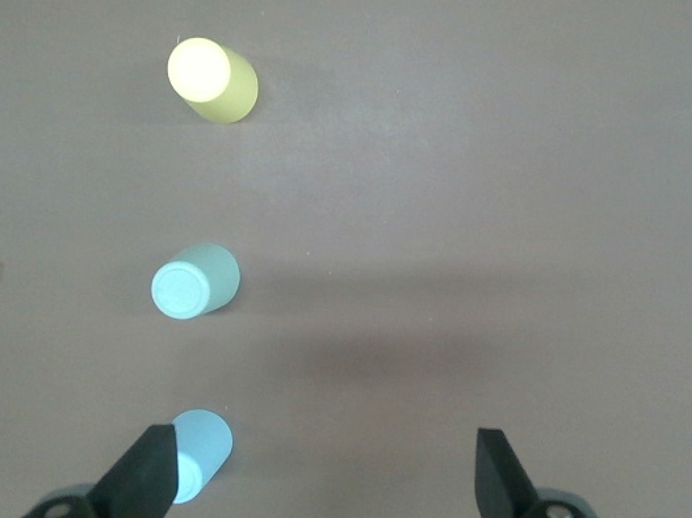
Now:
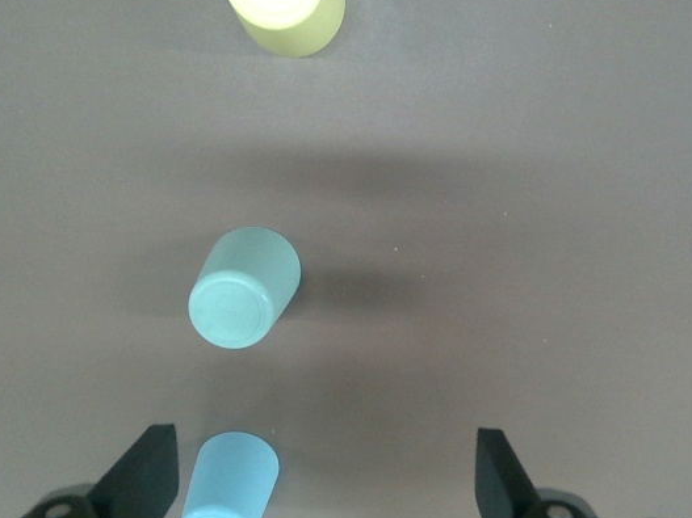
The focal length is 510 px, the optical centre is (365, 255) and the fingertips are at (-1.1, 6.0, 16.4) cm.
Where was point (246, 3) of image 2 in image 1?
[183, 87]
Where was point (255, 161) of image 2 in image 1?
[203, 195]
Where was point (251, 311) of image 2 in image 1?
[195, 290]
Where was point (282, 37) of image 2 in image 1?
[210, 108]
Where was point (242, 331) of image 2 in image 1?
[188, 304]
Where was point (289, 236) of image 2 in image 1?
[230, 249]
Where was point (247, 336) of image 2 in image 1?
[192, 308]
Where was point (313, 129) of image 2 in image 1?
[242, 170]
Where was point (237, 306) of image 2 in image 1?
[185, 286]
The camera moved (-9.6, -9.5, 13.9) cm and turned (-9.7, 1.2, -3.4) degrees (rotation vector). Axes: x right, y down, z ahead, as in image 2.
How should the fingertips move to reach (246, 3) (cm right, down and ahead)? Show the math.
Same point in image 1: (183, 87)
Lens distortion: small
With the camera's turn undone = (183, 87) rotated by (9.7, -1.2, 3.4) degrees = (170, -29)
Parallax in x = 170 - 246 = -76 px
Pixels from centre = 170 - 365 = -195 px
Depth = (focal length * move right - pixels from centre * move ahead) / parallax = (510 * (-9.6) - (-195) * 13.9) / (-76) = (-4896 - (-2710.5)) / (-76) = -2185.5 / (-76) = 28.8 cm
Right of the camera: about -6.8 cm
Down from the camera: about -14.4 cm
From the fingertips = (right, down, depth) - fingertips = (-6.8, -14.4, 28.8) - (-1.1, 6.0, 16.4) = (-5.7, -20.4, 12.4) cm
If I closed now, would that point be between the fingertips? no
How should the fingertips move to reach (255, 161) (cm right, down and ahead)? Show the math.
Same point in image 1: (203, 195)
Lens distortion: small
With the camera's turn undone = (203, 195) rotated by (9.7, -1.2, 3.4) degrees = (192, 94)
Parallax in y = 94 - 161 = -67 px
Pixels from centre = 94 - 255 = -161 px
Depth = (focal length * move down - pixels from centre * move ahead) / parallax = (510 * (-9.5) - (-161) * 13.9) / (-67) = (-4845 - (-2237.9)) / (-67) = -2607.1 / (-67) = 38.9 cm
Right of the camera = (x - centre x) * depth / focal length = (255 - 365) * 38.9 / 510 = -8.4 cm
Down from the camera = (y - centre y) * depth / focal length = (161 - 255) * 38.9 / 510 = -7.2 cm
From the fingertips = (right, down, depth) - fingertips = (-8.4, -7.2, 38.9) - (-1.1, 6.0, 16.4) = (-7.3, -13.2, 22.5) cm
If I closed now, would that point be between the fingertips? no
